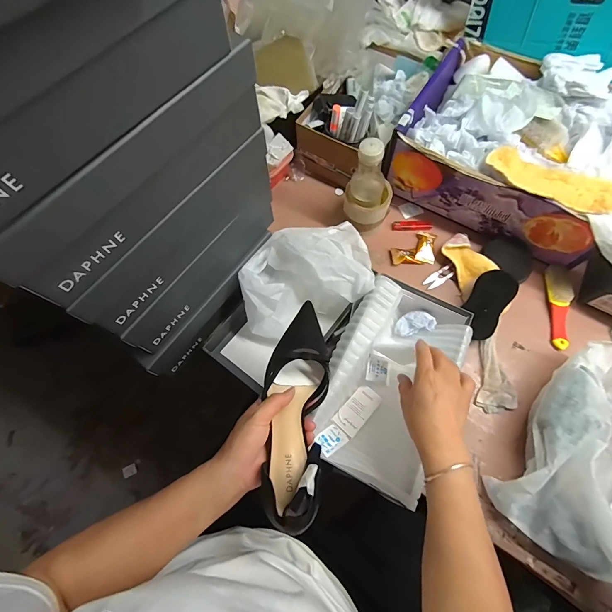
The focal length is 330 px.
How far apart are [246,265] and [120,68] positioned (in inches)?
13.33

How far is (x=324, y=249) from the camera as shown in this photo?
0.553 meters

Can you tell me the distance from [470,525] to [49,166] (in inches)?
18.52

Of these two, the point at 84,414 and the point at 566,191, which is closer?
the point at 566,191

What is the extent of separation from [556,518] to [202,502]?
46.2cm

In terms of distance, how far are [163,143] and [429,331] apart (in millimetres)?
462

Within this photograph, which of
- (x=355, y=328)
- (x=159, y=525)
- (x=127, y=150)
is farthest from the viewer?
(x=355, y=328)

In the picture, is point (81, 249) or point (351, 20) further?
point (351, 20)

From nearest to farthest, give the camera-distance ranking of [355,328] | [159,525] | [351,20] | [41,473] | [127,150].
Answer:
1. [127,150]
2. [159,525]
3. [355,328]
4. [351,20]
5. [41,473]

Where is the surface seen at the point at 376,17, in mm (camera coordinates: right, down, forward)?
(148, -606, 687)

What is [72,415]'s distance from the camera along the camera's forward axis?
122.6 centimetres

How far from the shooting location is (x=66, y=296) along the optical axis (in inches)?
12.16

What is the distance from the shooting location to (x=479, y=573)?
30.0 centimetres

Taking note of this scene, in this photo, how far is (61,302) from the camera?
1.013ft

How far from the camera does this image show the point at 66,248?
0.277 meters

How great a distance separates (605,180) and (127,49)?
0.651 metres

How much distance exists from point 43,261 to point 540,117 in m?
0.737

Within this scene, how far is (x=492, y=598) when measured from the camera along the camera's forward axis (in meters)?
0.291

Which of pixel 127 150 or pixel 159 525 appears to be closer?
pixel 127 150

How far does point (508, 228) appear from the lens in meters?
0.611

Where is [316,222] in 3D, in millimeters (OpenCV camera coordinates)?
(25, -189, 739)

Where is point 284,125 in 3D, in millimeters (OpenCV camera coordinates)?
(-44, -364, 661)

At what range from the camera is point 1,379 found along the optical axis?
1.282 metres
